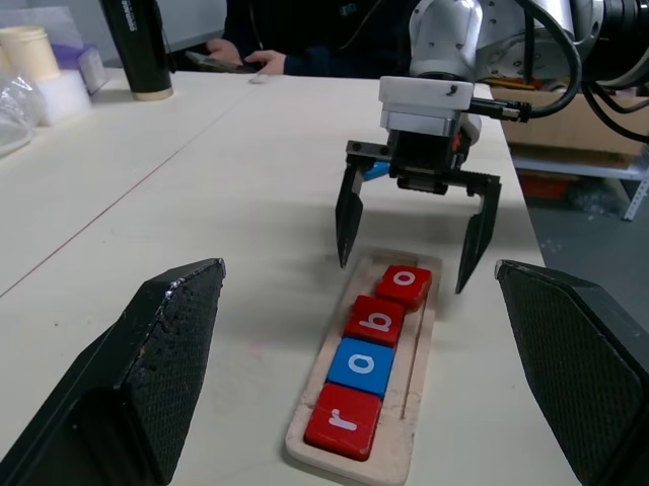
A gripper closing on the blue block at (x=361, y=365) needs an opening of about 0.032 m.
